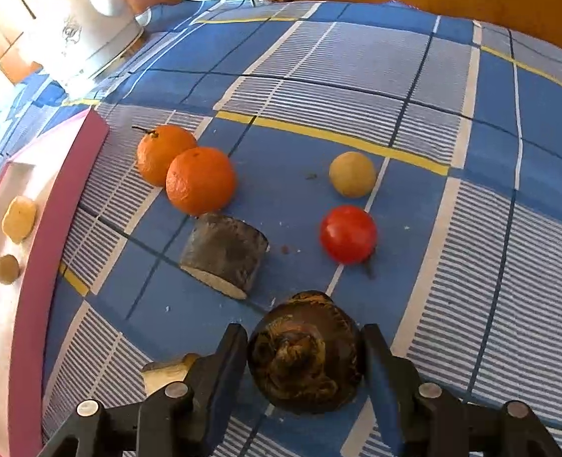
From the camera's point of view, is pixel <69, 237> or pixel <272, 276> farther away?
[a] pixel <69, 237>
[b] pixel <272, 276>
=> [a]
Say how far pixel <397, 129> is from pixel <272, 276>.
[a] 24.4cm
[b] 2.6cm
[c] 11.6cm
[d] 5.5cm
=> [c]
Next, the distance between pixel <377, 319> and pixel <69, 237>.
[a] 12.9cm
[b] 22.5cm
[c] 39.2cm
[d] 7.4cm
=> [b]
